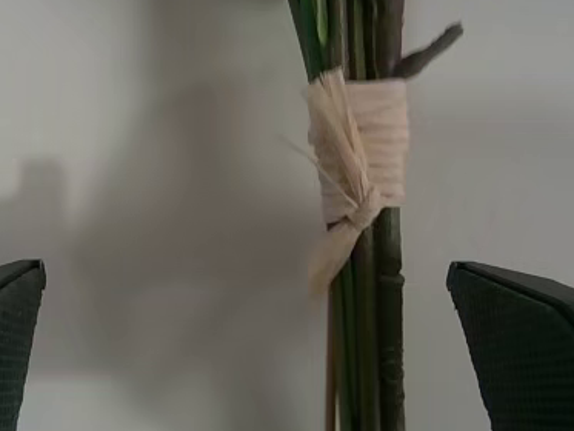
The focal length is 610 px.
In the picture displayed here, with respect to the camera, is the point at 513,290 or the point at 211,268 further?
the point at 211,268

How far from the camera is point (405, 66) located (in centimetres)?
11.1

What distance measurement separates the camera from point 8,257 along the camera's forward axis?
0.113 meters

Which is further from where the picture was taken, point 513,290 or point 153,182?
point 153,182

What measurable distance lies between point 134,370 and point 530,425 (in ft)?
0.223

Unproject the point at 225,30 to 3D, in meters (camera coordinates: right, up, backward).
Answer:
(-0.012, 0.036, -0.118)

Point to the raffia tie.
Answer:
(357,156)

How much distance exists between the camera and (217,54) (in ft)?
0.387

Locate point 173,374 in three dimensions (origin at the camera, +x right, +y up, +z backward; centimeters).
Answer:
(-2.2, -3.1, -11.5)

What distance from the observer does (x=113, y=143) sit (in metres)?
0.116

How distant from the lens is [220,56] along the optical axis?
0.118 meters

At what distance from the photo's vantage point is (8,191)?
4.46 inches

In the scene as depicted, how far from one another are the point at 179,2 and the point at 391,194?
0.057m

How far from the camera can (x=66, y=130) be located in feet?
0.378

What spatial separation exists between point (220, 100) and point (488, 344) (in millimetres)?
64

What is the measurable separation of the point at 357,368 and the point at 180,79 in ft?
0.207

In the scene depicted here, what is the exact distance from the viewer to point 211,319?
4.55 inches
